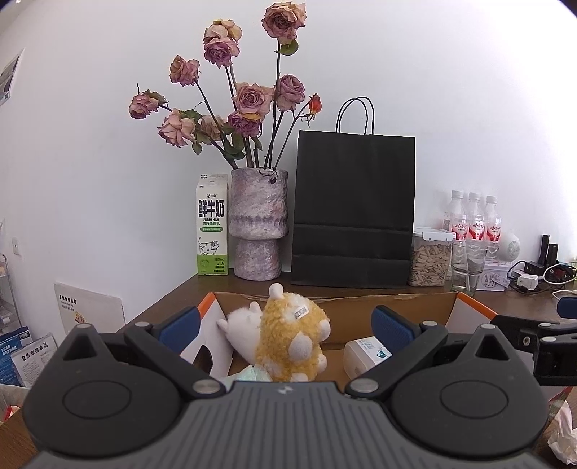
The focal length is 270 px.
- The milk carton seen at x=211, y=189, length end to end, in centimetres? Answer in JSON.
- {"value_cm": 23.3}
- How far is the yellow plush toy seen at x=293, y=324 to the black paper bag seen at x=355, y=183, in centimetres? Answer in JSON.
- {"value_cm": 40.7}
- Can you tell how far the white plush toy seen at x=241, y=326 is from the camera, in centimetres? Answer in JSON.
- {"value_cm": 27.0}
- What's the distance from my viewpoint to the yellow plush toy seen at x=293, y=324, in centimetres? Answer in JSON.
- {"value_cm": 20.2}
